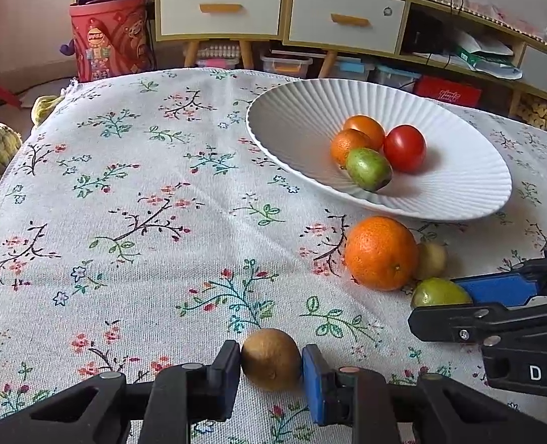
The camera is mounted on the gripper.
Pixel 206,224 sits 23.3 centimetres from the camera.
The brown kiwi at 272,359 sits 13.9 centimetres from the camera.
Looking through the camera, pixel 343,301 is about 19.8 centimetres away.
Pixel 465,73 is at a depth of 118.1 centimetres.
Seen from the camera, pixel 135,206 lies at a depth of 23.7 centimetres.
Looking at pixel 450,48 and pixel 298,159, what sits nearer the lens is pixel 298,159.
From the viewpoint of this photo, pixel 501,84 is 119.5 centimetres away.
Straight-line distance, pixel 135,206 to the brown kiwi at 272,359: 14.7 centimetres.
